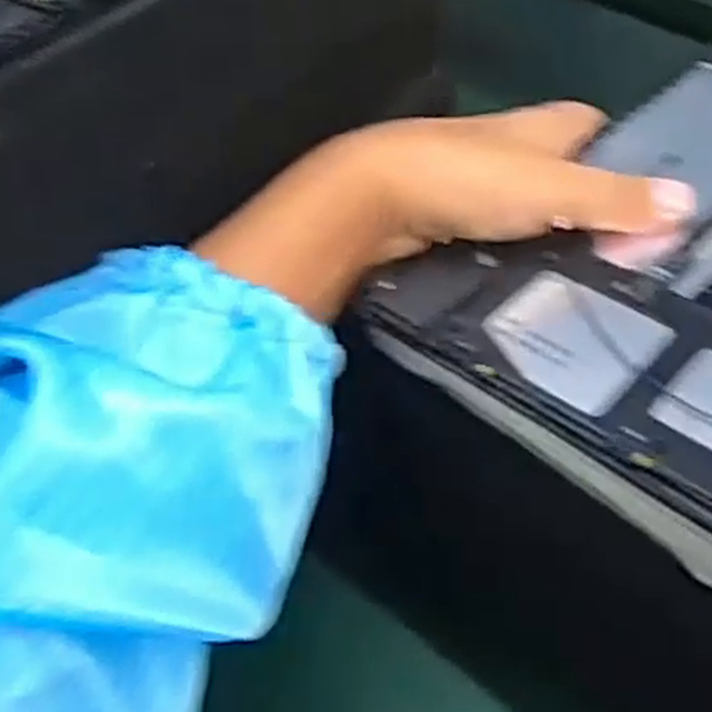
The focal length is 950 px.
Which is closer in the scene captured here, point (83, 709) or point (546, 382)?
point (83, 709)

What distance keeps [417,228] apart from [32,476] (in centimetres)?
11.9

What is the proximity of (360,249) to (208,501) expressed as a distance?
0.084 meters

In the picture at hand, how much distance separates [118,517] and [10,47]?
0.097 metres

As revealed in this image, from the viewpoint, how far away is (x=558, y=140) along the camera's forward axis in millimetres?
295

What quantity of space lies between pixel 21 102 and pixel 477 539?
8.41 inches

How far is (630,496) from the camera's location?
0.229 m

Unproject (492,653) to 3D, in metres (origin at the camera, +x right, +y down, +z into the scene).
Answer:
(0.048, 0.099, 0.336)

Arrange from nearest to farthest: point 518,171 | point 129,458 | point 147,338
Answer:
point 129,458 < point 147,338 < point 518,171

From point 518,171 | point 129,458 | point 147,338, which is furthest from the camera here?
point 518,171

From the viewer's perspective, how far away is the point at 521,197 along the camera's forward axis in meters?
0.265

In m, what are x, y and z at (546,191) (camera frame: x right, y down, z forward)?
(0.055, -0.047, 0.266)

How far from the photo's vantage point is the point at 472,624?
0.339m

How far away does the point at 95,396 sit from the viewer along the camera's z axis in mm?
205

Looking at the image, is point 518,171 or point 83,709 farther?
point 518,171

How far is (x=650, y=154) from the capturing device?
0.317 meters

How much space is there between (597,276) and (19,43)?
16.0cm

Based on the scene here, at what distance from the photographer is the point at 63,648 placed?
8.26 inches

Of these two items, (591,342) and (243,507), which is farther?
(591,342)

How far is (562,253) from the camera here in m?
0.276

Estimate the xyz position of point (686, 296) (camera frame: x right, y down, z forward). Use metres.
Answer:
(0.094, -0.017, 0.260)

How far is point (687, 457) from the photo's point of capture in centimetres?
21.9

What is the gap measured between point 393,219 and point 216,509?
9.3cm
